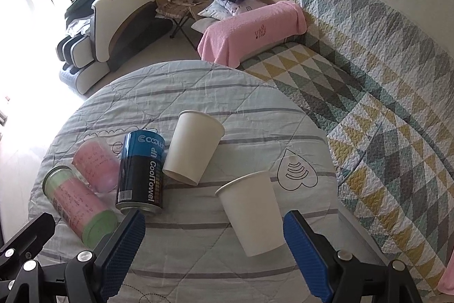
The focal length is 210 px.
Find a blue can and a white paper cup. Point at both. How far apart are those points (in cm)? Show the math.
Blue can: at (141, 176), depth ~ 25.9 cm
White paper cup: at (248, 199), depth ~ 23.0 cm
Difference across the image ~ 13.2 cm
Depth difference = 25.9 - 23.0 = 2.9 cm
Straight-line distance = sqrt(difference across the image**2 + depth difference**2) = sqrt(13.2**2 + 2.9**2) = 13.5 cm
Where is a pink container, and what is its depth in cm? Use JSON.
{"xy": [95, 160], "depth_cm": 28.0}
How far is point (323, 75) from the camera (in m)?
0.885
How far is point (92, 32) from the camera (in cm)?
118.6
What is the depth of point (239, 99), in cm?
37.6
